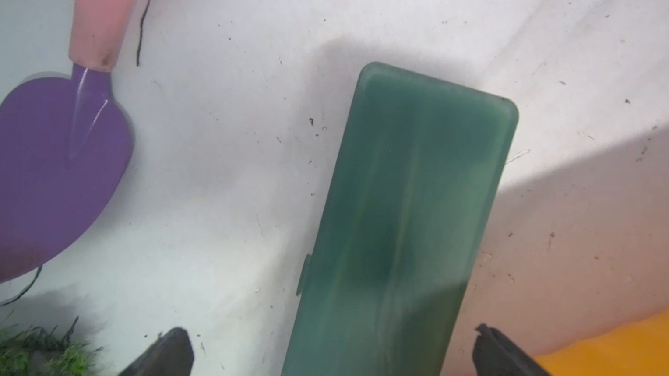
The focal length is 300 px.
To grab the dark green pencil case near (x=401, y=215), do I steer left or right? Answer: right
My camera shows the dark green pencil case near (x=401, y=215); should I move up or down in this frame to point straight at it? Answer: up
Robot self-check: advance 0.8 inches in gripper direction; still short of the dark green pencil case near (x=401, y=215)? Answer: yes
